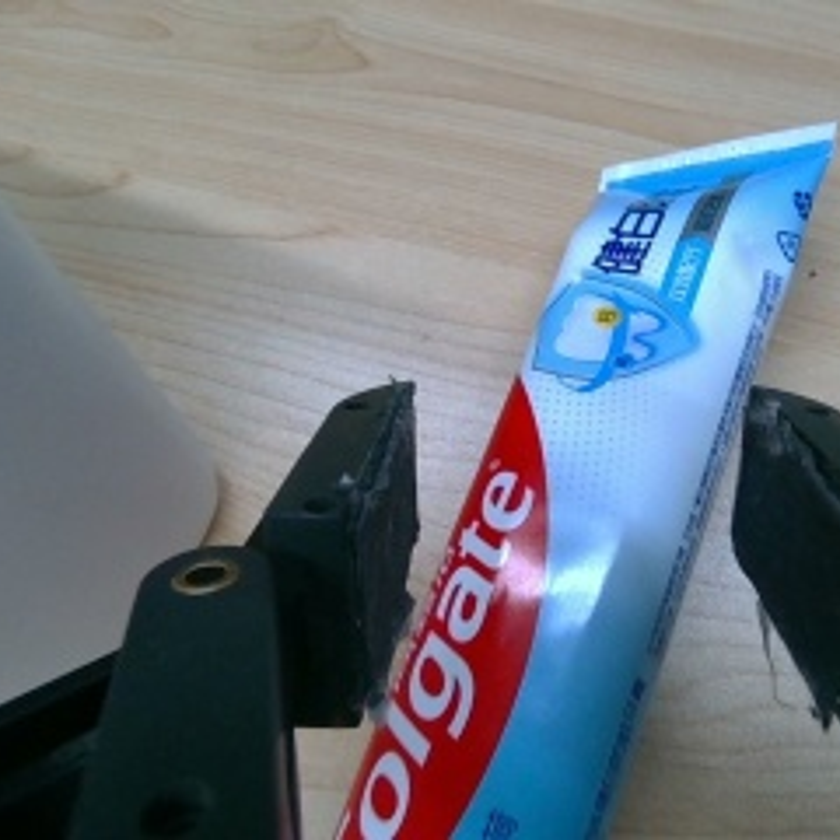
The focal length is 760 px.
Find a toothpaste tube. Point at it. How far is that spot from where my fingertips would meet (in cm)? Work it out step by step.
Where the fingertips would meet: at (576, 464), depth ≈ 11.2 cm
Toothpaste tube: at (495, 761), depth ≈ 10.7 cm
Ahead = object depth - fingertip depth = 10.7 - 11.2 = -0.5 cm
Right of the fingertips ≈ -1.2 cm
Down from the fingertips ≈ 4.2 cm
Straight-line distance = √(ahead² + right² + down²) = √((-0.5)² + (-1.2)² + 4.2²) = 4.4 cm
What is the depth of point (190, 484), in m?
0.148
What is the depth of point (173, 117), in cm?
22.1
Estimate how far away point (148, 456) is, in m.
0.132
